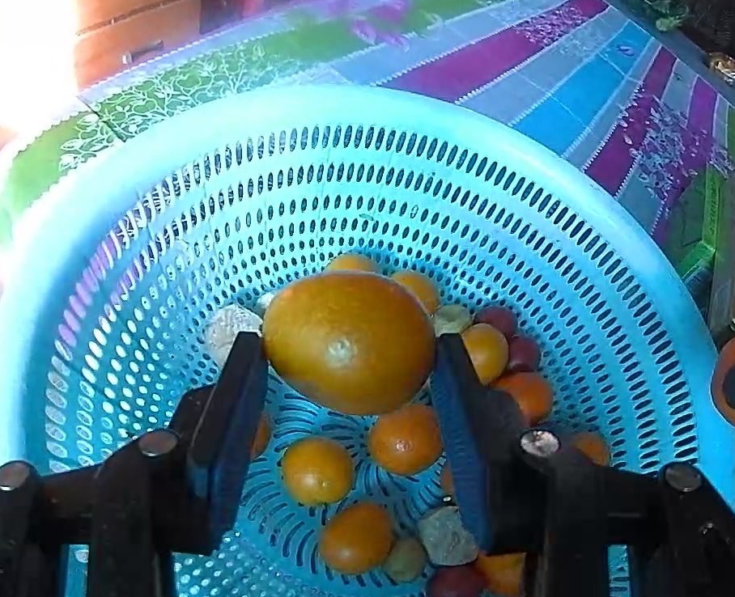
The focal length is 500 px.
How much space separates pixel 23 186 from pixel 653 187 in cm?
55.2

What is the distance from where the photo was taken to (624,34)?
0.67 metres

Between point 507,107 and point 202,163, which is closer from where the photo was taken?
point 202,163

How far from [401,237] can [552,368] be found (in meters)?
0.12

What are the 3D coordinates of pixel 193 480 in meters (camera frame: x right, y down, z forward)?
(-0.028, 0.030, 0.074)

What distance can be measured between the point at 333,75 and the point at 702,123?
573 mm

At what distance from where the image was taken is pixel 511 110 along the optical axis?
42.9cm

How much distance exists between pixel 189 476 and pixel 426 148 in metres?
0.20

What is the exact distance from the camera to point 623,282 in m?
0.24

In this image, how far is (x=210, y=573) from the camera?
0.18 meters

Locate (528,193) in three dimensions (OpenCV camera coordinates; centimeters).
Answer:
(8.6, -5.4, 25.0)

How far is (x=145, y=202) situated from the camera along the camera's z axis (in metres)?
0.18

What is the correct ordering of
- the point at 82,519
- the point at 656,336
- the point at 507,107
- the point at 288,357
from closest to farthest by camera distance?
the point at 82,519
the point at 288,357
the point at 656,336
the point at 507,107

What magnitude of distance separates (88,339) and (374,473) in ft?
0.46

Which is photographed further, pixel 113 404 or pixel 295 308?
pixel 113 404

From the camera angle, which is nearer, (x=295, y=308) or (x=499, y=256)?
(x=295, y=308)

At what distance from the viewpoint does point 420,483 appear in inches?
8.99

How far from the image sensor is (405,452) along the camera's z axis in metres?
0.21

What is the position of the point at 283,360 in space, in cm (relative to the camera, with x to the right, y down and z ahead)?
(-1.9, 1.4, 11.1)

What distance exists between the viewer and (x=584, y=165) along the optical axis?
421mm

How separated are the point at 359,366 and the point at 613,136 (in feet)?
1.60

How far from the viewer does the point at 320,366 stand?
0.11 metres

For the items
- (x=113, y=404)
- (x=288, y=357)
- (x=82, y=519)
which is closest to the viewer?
(x=82, y=519)
